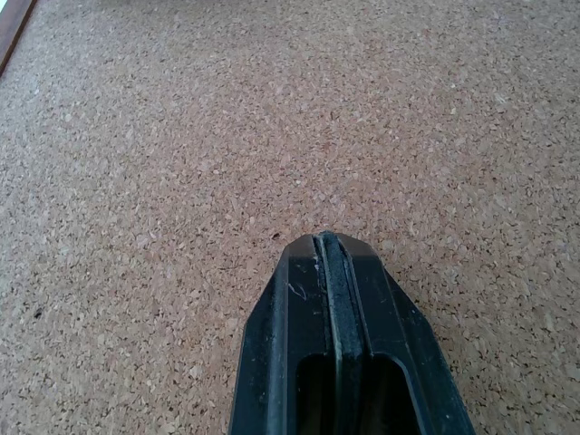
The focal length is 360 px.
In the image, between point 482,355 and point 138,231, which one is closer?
point 482,355

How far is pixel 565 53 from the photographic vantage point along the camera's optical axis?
0.13 meters

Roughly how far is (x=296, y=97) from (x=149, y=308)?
3.73 inches

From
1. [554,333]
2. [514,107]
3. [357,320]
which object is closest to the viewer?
[357,320]

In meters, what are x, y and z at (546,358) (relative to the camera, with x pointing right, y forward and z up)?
(0.064, 0.087, -0.034)

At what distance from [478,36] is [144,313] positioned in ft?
0.53

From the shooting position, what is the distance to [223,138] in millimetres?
138

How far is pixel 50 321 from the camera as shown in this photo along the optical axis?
11.2 cm

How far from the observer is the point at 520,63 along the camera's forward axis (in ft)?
0.43

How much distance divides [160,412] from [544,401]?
9.5 cm

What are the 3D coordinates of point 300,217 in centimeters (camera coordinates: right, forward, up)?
(0.4, 11.6, 0.1)

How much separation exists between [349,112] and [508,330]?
0.09 metres

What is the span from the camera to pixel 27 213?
0.445ft

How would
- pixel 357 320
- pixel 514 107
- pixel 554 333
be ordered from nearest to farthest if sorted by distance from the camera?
pixel 357 320
pixel 554 333
pixel 514 107

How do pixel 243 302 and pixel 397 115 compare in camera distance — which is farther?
pixel 397 115

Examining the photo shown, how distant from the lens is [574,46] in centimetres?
13.1

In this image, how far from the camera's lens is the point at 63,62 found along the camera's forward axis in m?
0.18

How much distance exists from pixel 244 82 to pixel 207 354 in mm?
110

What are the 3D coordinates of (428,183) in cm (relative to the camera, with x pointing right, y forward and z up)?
(4.5, 11.4, 1.2)

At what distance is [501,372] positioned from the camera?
87 millimetres

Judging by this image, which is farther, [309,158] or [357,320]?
[309,158]

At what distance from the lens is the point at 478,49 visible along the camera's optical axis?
13.8 cm

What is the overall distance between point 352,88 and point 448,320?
0.303 feet
